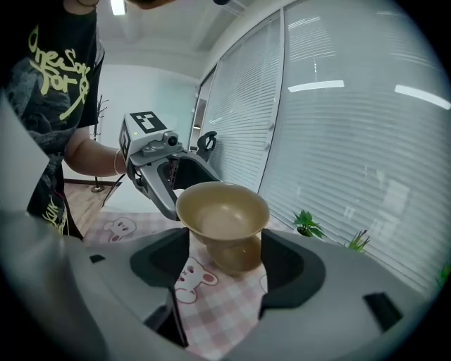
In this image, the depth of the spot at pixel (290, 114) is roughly 37.0 cm.
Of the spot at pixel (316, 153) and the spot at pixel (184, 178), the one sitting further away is the spot at pixel (316, 153).
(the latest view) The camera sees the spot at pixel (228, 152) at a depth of 76.2 cm.
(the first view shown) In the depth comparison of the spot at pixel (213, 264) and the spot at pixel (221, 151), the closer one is the spot at pixel (213, 264).
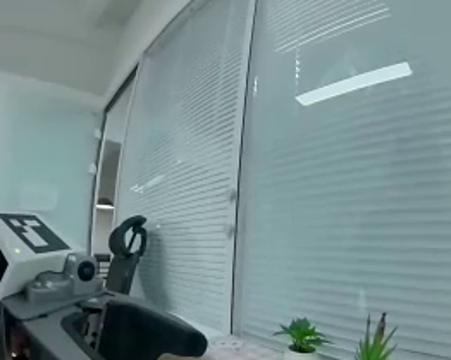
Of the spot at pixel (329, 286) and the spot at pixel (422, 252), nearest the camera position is the spot at pixel (422, 252).
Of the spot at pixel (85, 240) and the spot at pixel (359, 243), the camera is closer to the spot at pixel (359, 243).
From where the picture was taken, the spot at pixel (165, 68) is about 143.5 cm away.
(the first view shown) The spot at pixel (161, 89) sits 146.5 cm from the camera.
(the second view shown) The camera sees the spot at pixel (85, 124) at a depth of 239.3 cm.
